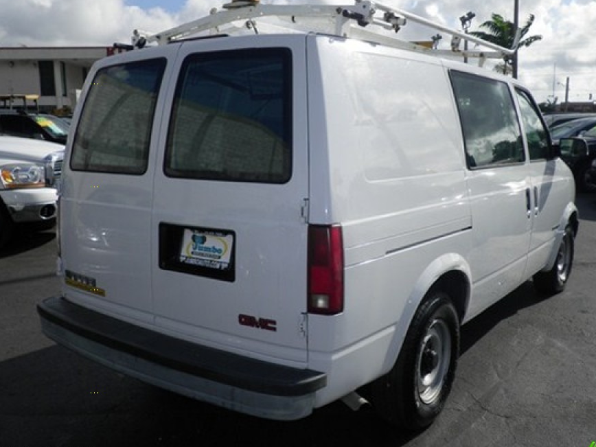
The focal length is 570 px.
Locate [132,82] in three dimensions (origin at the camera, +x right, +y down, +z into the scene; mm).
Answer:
(-907, -770, 3130)

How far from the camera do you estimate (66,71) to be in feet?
124

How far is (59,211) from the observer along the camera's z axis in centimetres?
343

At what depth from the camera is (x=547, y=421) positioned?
3.31 m

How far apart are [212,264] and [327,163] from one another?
0.73 meters

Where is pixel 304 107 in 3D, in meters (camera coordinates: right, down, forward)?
(0.03, -0.50, 2.46)

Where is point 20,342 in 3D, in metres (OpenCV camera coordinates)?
(-2.11, 0.90, 4.41)

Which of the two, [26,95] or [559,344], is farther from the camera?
[26,95]

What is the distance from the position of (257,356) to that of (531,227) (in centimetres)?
275

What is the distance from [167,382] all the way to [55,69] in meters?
38.2

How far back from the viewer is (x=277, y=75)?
2556 millimetres

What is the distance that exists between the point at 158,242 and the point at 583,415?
8.66ft

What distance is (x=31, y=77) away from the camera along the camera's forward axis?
3677 cm

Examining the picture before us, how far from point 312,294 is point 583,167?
38.6ft

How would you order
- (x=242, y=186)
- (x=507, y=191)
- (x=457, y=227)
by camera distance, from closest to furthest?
1. (x=242, y=186)
2. (x=457, y=227)
3. (x=507, y=191)

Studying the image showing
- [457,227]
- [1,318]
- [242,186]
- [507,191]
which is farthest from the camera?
[1,318]

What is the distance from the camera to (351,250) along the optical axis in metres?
2.46

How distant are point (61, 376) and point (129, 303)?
1210 millimetres

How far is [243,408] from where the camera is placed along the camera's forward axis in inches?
97.0

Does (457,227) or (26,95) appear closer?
(457,227)

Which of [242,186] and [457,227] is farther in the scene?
[457,227]

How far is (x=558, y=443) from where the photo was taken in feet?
10.1

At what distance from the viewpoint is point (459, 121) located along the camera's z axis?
11.0 feet
